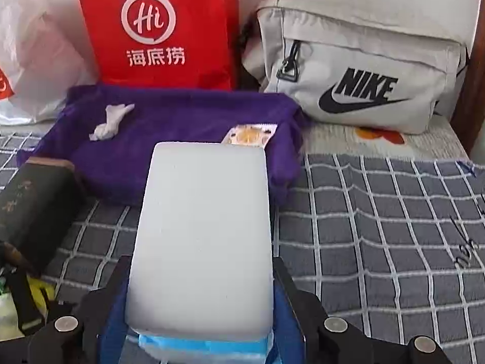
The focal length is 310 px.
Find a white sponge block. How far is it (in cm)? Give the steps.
Location: (201, 273)
Endpoints: (136, 237), (270, 245)
Span in the image = √((270 - 136)² + (245 - 237)²) = 134 px
Real span ≈ 4.8 cm
Depth = focal length · real span / span in the image = 310 · 4.8 / 134 = 11.1 cm
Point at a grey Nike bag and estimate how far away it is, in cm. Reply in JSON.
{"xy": [348, 68], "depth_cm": 37.7}
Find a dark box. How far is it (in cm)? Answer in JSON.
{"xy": [37, 206], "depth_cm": 28.8}
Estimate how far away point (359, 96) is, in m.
0.393
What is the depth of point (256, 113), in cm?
43.6
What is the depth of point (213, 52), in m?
0.429
